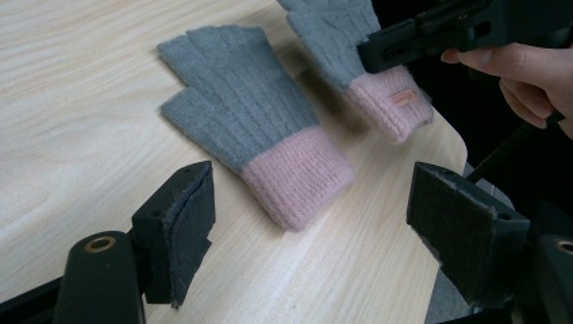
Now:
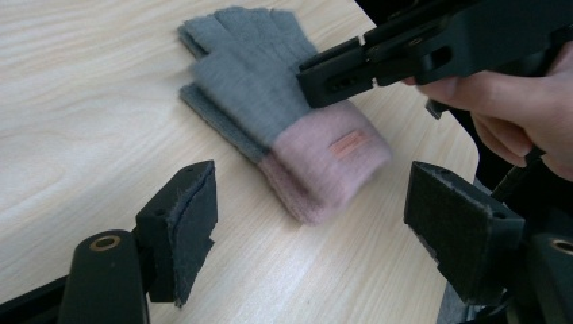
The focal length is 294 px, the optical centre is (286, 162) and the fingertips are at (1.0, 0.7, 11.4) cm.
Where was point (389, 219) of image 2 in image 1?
[376, 220]
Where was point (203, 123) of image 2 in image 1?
[184, 138]
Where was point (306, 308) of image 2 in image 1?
[291, 312]
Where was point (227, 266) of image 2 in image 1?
[212, 276]
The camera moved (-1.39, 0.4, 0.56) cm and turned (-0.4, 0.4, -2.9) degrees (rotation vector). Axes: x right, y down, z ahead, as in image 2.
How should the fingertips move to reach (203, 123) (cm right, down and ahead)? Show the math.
In image 1: (184, 138)
Lens distortion: small
Corrected for the turn = (184, 138) rotated by (0.4, -0.4, 2.9) degrees = (183, 131)
Disparity in x = 183 − 203 = -20 px
Pixels from centre = 183 − 286 = -103 px
Depth = (focal length × move right − pixels from centre × move ahead) / disparity = (294 × (-1.39) − (-103) × 0.56) / (-20) = (-408.66 − (-57.68)) / (-20) = -350.98 / (-20) = 17.5 cm
Right of the camera = (x − centre x) × depth / focal length = (203 − 286) × 17.5 / 294 = -4.9 cm
Down from the camera = (y − centre y) × depth / focal length = (123 − 162) × 17.5 / 294 = -2.3 cm
From the fingertips = (right, down, depth) − fingertips = (-4.9, -2.3, 17.5) − (1.0, 0.7, 11.4) = (-5.9, -3.0, 6.1) cm
Between the fingers? no
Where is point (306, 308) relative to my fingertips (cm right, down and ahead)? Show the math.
In image 1: (291, 312)
Lens distortion: small
Corrected for the turn = (291, 312) rotated by (0.4, -0.4, 2.9) degrees = (281, 309)
Disparity in x = 281 − 306 = -25 px
Pixels from centre = 281 − 286 = -5 px
Depth = (focal length × move right − pixels from centre × move ahead) / disparity = (294 × (-1.39) − (-5) × 0.56) / (-25) = (-408.66 − (-2.8)) / (-25) = -405.86 / (-25) = 16.2 cm
Right of the camera = (x − centre x) × depth / focal length = (306 − 286) × 16.2 / 294 = 1.1 cm
Down from the camera = (y − centre y) × depth / focal length = (308 − 162) × 16.2 / 294 = 8.0 cm
From the fingertips = (right, down, depth) − fingertips = (1.1, 8.0, 16.2) − (1.0, 0.7, 11.4) = (0.1, 7.3, 4.8) cm
Between the fingers? no
